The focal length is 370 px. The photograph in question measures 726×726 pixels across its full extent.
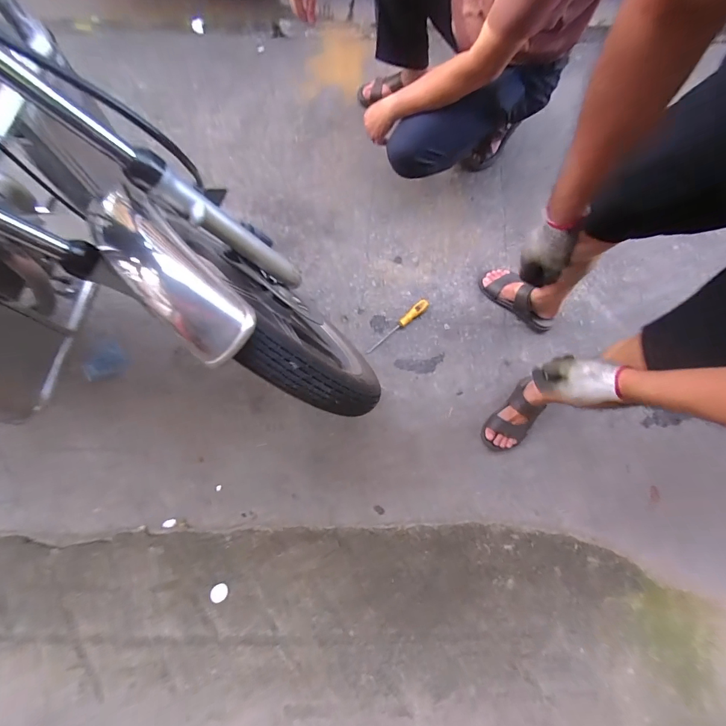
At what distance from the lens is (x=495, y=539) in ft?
3.300

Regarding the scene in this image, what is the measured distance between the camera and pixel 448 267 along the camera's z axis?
1272mm

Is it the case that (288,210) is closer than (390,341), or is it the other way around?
(390,341)

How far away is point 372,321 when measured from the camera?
1201 millimetres

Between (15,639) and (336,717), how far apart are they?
80.6cm

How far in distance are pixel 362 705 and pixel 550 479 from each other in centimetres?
73.1

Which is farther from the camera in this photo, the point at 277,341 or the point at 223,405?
the point at 223,405

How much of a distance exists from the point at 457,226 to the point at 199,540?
127.5 centimetres

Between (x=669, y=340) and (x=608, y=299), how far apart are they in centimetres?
77.6

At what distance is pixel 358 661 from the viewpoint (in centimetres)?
86.8

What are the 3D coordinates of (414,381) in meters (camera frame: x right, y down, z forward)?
(0.157, 0.058, 1.137)

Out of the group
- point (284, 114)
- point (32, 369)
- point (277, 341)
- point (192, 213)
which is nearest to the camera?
point (277, 341)

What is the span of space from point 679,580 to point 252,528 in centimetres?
115.4

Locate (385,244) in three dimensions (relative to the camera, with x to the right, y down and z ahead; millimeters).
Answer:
(79, -412, 1298)

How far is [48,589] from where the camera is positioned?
37.52 inches

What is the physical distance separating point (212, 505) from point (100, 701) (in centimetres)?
44.8

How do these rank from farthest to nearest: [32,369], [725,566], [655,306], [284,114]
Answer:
[284,114] > [655,306] > [725,566] > [32,369]

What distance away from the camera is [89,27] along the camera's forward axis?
1.872 meters

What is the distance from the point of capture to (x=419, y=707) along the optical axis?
32.54 inches

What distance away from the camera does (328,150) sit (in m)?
1.462

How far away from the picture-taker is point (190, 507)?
103.9 centimetres

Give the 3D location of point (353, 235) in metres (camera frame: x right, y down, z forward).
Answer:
(-0.035, -0.452, 1.322)

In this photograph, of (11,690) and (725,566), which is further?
(725,566)
